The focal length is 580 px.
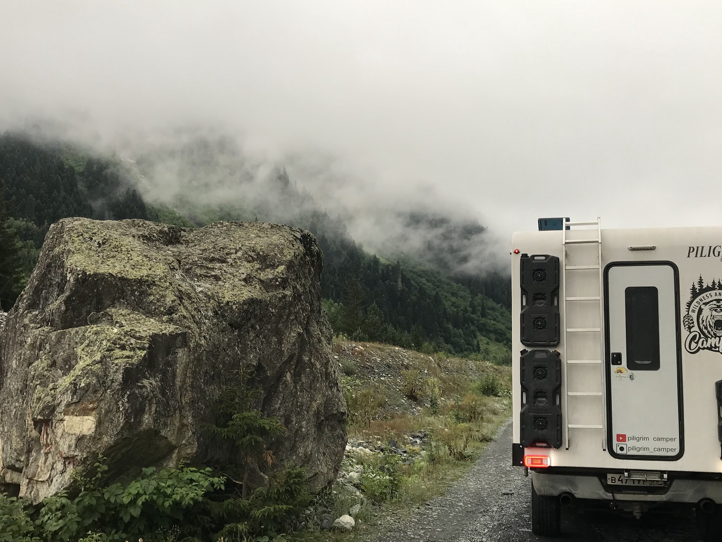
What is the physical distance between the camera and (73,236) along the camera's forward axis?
24.6 ft

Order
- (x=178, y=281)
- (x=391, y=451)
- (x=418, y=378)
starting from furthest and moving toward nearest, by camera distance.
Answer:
(x=418, y=378), (x=391, y=451), (x=178, y=281)

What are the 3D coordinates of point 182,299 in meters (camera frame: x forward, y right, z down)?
(7.20, -2.13, 0.35)

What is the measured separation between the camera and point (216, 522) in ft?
21.7

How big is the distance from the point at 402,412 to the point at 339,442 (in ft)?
45.9

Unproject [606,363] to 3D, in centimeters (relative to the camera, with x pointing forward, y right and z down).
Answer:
(633, 275, 104)

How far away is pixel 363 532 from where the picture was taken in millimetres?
7849

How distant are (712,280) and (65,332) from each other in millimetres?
7076

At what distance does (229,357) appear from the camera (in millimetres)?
7391

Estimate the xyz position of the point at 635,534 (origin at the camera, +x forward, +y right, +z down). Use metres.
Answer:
(7.43, 3.67, 3.52)

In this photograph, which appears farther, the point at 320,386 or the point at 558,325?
the point at 320,386

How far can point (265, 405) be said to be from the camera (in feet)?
25.7

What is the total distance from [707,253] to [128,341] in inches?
249

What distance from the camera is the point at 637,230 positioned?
6.47 meters

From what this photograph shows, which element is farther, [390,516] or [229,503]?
[390,516]

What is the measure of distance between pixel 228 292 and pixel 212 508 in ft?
8.70

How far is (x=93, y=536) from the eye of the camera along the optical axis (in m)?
5.67

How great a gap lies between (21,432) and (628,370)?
21.8 feet

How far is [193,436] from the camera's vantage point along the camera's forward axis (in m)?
6.56

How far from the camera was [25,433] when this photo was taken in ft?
21.1

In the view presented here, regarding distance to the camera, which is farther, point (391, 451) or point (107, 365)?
point (391, 451)

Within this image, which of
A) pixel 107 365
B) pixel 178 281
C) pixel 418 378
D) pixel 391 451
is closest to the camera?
pixel 107 365

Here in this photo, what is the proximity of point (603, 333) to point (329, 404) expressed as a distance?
4239mm
